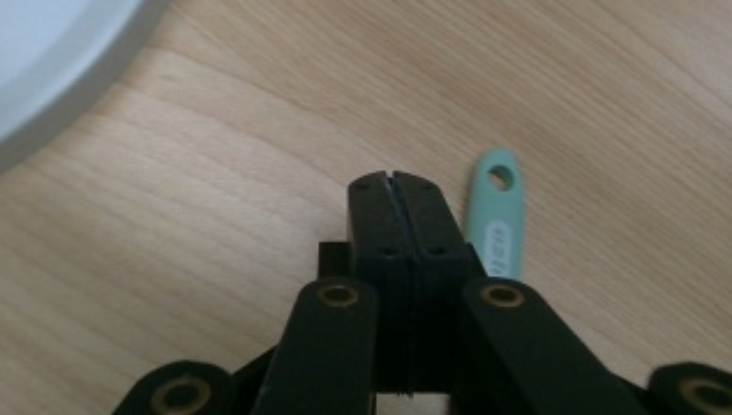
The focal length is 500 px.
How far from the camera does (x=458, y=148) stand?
0.466 feet

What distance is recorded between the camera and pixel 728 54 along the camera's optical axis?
0.537 feet

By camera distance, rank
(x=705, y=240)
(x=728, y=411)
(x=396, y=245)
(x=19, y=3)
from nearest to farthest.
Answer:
(x=728, y=411) → (x=396, y=245) → (x=19, y=3) → (x=705, y=240)

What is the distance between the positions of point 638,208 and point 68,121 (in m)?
0.158

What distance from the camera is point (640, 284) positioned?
14.2 cm

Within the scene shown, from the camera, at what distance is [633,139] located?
0.497 ft

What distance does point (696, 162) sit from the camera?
0.153m

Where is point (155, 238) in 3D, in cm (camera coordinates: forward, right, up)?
(12.5, -5.3, -0.8)

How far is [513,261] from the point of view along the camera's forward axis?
13.5 centimetres

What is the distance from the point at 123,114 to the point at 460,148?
0.303ft

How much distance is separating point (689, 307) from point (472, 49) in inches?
3.73

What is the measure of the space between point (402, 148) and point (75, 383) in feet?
0.327

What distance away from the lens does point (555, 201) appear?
0.470ft

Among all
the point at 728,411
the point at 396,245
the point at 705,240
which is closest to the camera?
the point at 728,411

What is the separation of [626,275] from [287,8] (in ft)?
0.401

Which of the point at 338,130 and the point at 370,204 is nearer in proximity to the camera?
the point at 370,204

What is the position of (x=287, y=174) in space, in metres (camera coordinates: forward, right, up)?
(0.133, -0.021, 0.009)

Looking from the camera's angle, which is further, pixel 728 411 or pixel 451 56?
pixel 451 56

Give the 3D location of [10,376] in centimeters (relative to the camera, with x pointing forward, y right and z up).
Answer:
(11.3, -8.2, -3.9)

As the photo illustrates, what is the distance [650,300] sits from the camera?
14.1 centimetres

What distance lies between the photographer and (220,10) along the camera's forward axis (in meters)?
0.140

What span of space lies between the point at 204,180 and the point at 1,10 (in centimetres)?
6.7
